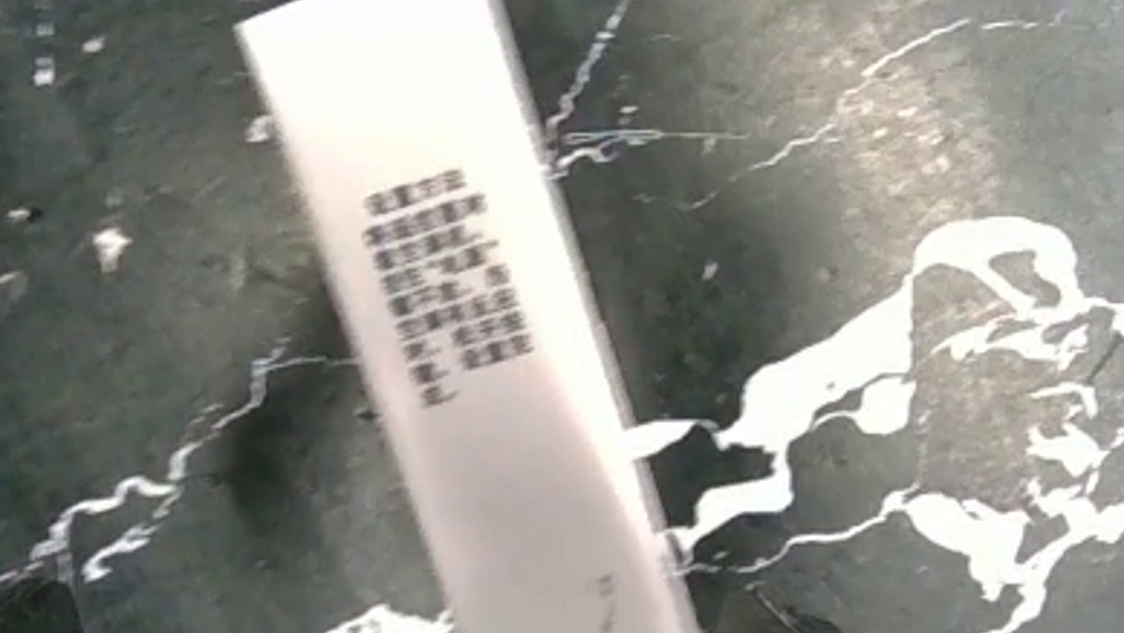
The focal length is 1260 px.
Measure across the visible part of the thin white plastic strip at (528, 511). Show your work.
Actual span: about 2.9 cm
Edge pixels: (430, 547), (642, 471)
Span in pixels = sqrt((642 - 430)^2 + (547 - 471)^2) = 225 px
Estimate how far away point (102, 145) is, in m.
0.179
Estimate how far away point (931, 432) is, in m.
0.174
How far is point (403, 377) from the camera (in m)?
0.159
